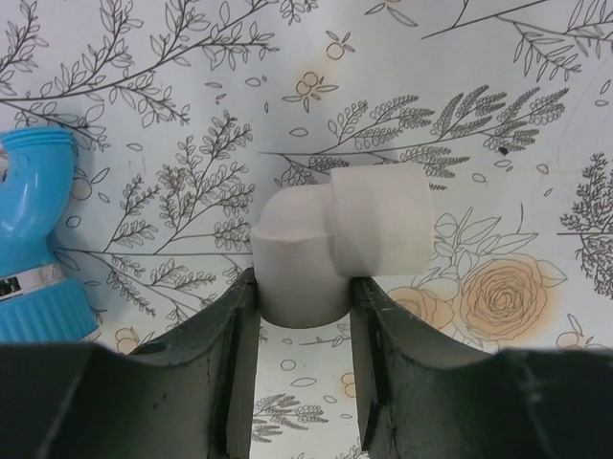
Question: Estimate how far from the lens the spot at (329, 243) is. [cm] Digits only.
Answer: 11.6

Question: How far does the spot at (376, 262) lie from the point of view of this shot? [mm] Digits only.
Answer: 118

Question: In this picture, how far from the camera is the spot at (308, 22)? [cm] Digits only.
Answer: 12.8

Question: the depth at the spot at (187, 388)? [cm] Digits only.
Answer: 5.8

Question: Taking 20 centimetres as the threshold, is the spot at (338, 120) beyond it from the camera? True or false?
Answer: false

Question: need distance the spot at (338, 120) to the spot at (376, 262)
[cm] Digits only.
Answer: 5.5

